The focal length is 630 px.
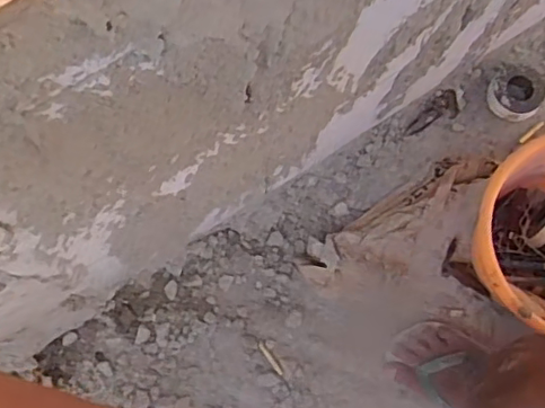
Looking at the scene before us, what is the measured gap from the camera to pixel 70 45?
360 millimetres

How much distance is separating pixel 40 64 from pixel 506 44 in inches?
34.43

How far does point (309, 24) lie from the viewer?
505mm

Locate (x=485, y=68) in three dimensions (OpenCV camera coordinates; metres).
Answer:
(0.350, -0.223, 1.032)

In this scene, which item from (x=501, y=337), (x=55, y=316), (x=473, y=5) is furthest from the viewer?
(x=501, y=337)

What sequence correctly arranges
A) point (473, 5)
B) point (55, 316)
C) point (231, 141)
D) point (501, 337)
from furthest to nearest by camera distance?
point (501, 337), point (55, 316), point (473, 5), point (231, 141)

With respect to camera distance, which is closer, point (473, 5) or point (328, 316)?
point (473, 5)

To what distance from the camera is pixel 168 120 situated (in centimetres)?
51.9

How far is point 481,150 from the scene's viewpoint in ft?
3.348

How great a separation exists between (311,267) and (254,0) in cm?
58.5

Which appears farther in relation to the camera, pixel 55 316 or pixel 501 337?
pixel 501 337

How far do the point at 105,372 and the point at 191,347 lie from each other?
13.3 centimetres

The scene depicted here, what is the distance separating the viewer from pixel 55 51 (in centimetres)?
35.6

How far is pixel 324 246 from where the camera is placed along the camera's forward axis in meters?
0.952

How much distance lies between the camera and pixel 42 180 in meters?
0.490

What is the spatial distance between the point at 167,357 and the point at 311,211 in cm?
32.0

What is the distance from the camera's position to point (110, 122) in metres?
0.467

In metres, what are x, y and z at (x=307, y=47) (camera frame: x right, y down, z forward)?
(0.031, -0.137, 0.552)

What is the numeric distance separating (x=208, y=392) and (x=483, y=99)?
2.111 ft

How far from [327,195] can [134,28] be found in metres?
0.676

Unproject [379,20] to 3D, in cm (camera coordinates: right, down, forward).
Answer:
(10.5, -17.9, 61.6)

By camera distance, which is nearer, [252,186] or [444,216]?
[252,186]

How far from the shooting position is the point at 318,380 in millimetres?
971
